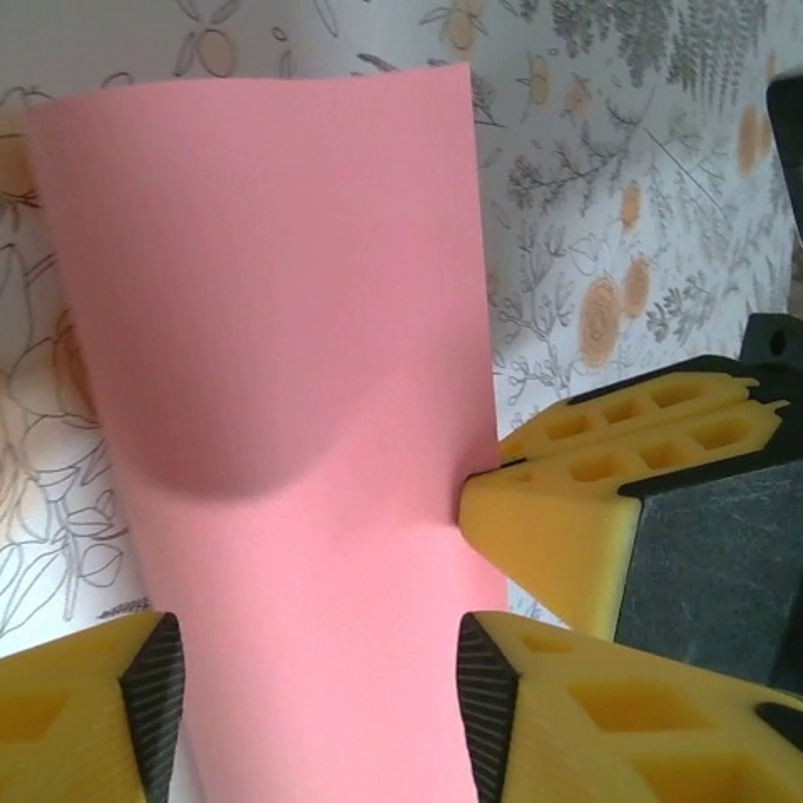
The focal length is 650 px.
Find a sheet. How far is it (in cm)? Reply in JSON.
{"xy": [286, 333], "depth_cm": 11.3}
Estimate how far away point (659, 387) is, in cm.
15.0
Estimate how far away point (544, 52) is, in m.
0.220
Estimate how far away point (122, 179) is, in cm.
10.0
